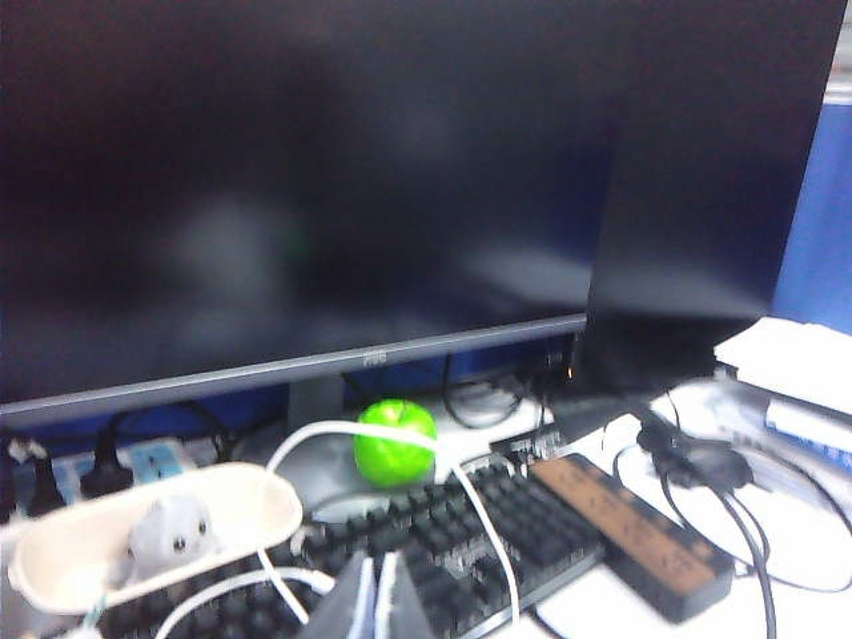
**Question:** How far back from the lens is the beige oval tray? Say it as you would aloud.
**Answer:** four hundred thirty-one millimetres

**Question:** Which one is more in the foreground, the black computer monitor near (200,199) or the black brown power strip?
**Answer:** the black computer monitor

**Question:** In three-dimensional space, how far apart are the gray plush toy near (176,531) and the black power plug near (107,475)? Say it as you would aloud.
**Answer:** ninety-five millimetres

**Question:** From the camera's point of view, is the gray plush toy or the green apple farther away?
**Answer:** the green apple

